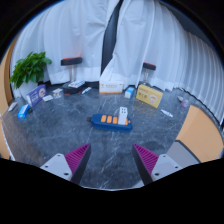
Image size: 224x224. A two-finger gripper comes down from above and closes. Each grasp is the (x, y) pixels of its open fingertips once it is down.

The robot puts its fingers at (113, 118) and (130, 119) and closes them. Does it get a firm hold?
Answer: Yes

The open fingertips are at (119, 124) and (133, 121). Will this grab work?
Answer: No

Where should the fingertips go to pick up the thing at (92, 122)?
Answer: [[113, 114], [131, 117]]

